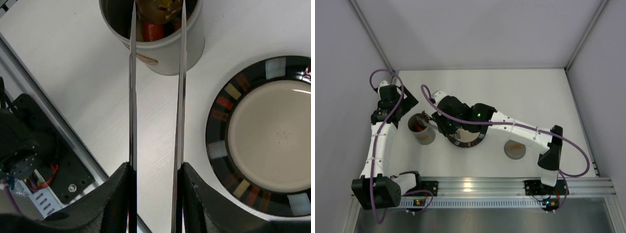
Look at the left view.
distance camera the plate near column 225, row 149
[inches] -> Roughly 14.1 inches.
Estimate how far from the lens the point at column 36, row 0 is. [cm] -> Close to 45.1 centimeters.
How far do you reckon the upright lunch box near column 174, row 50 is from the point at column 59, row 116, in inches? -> That's roughly 10.0 inches.
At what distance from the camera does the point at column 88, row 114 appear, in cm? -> 42.3 centimeters, roughly.
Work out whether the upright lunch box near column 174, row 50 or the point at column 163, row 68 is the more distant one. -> The point at column 163, row 68 is further away.
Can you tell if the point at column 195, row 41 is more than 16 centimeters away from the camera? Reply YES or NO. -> YES.
